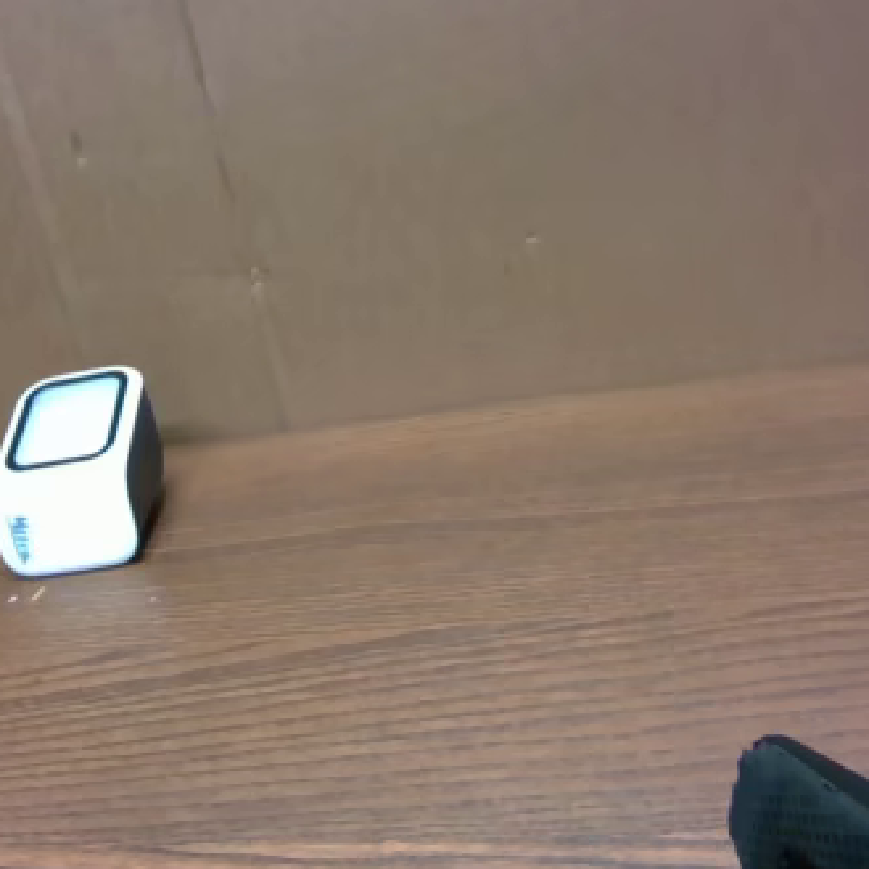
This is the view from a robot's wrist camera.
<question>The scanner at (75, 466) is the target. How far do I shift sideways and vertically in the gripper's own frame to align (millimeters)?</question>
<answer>It's 153 millimeters left and 144 millimeters down.</answer>
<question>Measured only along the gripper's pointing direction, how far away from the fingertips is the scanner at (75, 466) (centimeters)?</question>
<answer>Roughly 39.1 centimeters.</answer>
